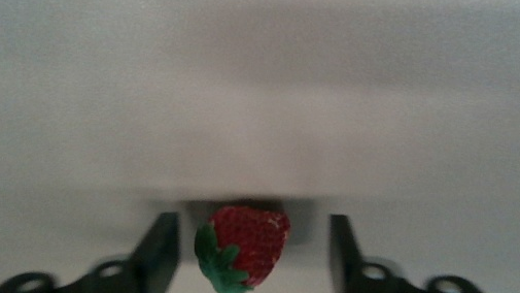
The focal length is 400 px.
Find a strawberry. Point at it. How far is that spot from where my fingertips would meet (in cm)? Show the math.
Where the fingertips would meet: pixel (256, 233), depth ~ 16.4 cm
Strawberry: pixel (240, 243), depth ~ 14.0 cm
Ahead = object depth - fingertip depth = 14.0 - 16.4 = -2.4 cm
Right of the fingertips ~ -0.4 cm
Down from the fingertips ~ -0.5 cm
Total distance = sqrt(ahead**2 + right**2 + down**2) = sqrt((-2.4)**2 + (-0.4)**2 + (-0.5)**2) = 2.5 cm
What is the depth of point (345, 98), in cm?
14.9
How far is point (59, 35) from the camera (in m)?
0.14
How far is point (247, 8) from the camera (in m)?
0.14
